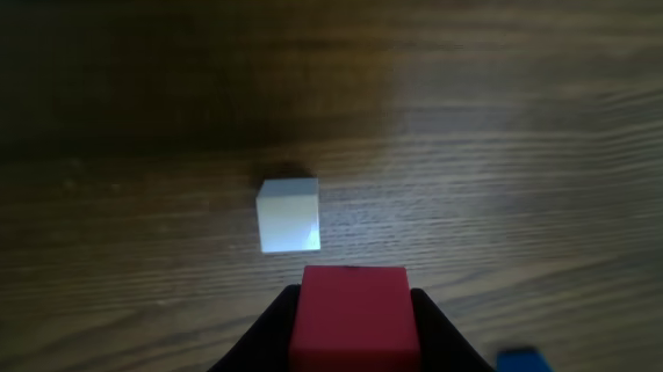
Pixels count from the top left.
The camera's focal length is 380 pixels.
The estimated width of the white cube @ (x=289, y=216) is 2.6 centimeters.
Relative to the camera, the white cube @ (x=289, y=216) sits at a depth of 15.9 centimeters.
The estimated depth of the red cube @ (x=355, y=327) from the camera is 7.6 centimeters.
